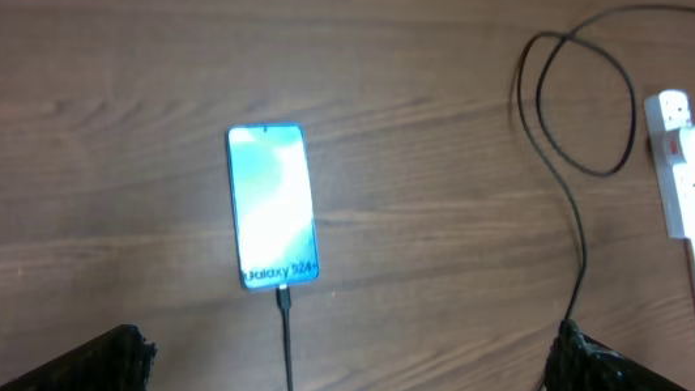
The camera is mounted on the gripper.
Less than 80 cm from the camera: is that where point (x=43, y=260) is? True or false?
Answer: True
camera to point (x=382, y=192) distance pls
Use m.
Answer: 0.461 m from the camera.
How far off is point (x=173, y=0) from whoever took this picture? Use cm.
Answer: Estimated at 41.5 cm.
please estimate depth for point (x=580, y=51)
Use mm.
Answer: 576 mm, roughly.
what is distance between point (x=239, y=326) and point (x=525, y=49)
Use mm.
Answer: The distance is about 479 mm.
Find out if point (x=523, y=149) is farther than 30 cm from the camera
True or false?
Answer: True
